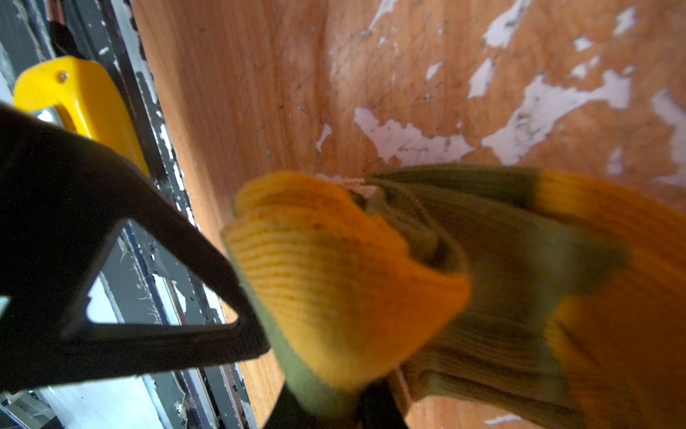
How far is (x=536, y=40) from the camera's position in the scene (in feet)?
0.204

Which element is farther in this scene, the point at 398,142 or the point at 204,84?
the point at 204,84

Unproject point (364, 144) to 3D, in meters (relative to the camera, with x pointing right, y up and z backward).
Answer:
(0.011, 0.021, -0.086)

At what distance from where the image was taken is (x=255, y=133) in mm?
101

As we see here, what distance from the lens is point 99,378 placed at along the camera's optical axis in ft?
0.229

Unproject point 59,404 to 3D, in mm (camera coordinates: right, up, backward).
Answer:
(-429, -289, -374)

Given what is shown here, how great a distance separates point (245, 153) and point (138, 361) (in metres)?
0.076

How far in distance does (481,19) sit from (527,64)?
17mm

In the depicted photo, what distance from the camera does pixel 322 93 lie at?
0.282ft

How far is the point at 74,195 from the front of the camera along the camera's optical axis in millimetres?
67

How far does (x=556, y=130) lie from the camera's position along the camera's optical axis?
6.6 cm

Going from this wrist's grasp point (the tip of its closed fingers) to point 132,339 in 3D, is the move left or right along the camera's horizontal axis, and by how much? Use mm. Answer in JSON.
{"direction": "left", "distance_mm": 60}

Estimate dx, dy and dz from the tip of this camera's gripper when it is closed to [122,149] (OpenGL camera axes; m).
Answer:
(-0.106, 0.078, -0.027)

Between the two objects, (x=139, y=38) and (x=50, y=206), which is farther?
(x=139, y=38)

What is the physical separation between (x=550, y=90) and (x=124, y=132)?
0.175m

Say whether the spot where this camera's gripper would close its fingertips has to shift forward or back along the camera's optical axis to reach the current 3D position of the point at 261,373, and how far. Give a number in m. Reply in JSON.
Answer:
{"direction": "forward", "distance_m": 0.056}

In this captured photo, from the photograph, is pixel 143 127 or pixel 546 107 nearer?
pixel 546 107

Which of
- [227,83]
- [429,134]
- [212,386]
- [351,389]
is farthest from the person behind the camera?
[212,386]

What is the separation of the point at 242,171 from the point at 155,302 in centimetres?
13.4

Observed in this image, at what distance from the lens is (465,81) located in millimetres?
70

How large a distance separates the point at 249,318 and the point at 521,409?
9.6 cm

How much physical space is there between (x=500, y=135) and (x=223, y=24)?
0.342 ft

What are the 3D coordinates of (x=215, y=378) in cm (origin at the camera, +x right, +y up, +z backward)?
(-8.9, -12.0, -18.0)

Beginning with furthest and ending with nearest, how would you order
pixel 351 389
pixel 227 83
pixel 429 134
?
pixel 227 83 → pixel 429 134 → pixel 351 389

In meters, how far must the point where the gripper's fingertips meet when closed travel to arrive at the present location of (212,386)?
0.153

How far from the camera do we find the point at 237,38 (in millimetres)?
91

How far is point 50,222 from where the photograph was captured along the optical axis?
66 millimetres
